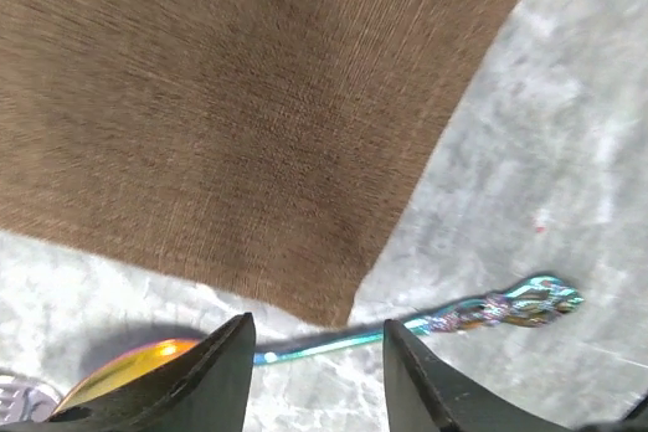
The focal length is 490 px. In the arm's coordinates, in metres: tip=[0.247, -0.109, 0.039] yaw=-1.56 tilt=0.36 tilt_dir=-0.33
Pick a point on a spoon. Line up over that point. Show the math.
Spoon: pixel (128, 365)
Spot straight below the gripper: (311, 277)
Offset right in the image ≈ -0.064 m
Offset up in the image ≈ -0.020 m
Image right, in the arm's axes = (cos(yaw), sin(yaw)) = (cos(-1.56), sin(-1.56)) = (0.011, -1.000)
Image up, in the arm's axes = (-sin(yaw), cos(yaw)) = (1.000, 0.011)
Move = offset right · image right + offset up · image up = -0.064 · (0.011, -1.000) + (-0.020) · (1.000, 0.011) = (-0.021, 0.064) m
Goal = tip + move = (0.247, -0.109) + (-0.021, 0.064) = (0.226, -0.045) m
Length of the move = √((-0.021)² + 0.064²) = 0.067 m
Lined up before moving (within 0.02 m)? 0.067 ≥ 0.02, so no
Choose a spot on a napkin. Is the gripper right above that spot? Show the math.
Napkin: pixel (215, 119)
Spot straight below the gripper: (311, 277)
Offset right in the image ≈ -0.027 m
Offset up in the image ≈ 0.057 m
Image right, in the arm's axes = (cos(yaw), sin(yaw)) = (cos(-1.56), sin(-1.56)) = (0.011, -1.000)
Image up, in the arm's axes = (-sin(yaw), cos(yaw)) = (1.000, 0.011)
Move = offset right · image right + offset up · image up = -0.027 · (0.011, -1.000) + 0.057 · (1.000, 0.011) = (0.057, 0.028) m
Goal = tip + move = (0.247, -0.109) + (0.057, 0.028) = (0.304, -0.081) m
Length of the move = √(0.057² + 0.028²) = 0.064 m
Lined up (within 0.02 m)? 0.064 ≥ 0.02, so no
